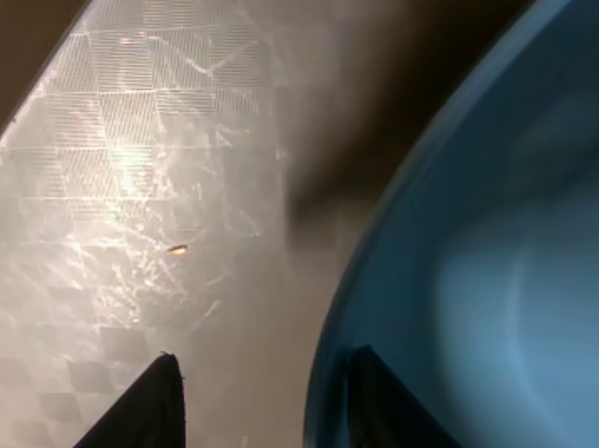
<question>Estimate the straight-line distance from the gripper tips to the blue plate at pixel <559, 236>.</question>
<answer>6.9 centimeters</answer>
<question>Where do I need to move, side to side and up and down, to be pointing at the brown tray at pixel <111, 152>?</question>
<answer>Left by 3.3 centimeters and up by 2.9 centimeters</answer>
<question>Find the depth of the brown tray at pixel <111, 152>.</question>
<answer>12.4 centimeters</answer>
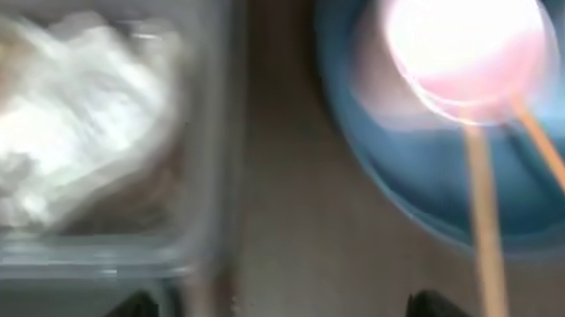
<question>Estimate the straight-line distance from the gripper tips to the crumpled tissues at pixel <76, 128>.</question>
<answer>16.7 centimeters</answer>
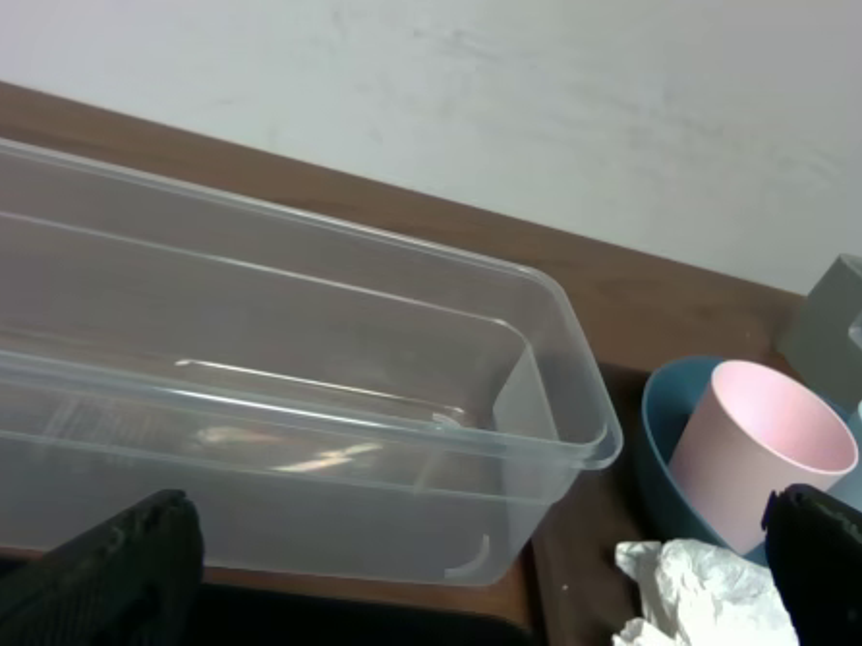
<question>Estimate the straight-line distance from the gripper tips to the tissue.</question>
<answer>21.4 centimeters</answer>
